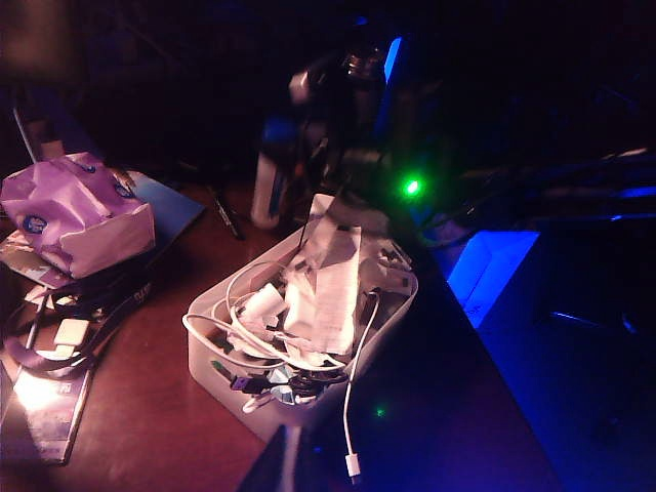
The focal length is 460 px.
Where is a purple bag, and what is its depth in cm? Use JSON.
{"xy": [80, 219], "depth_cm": 47.7}
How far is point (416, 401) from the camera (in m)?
0.503
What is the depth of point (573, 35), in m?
1.427
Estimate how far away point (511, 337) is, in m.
1.642
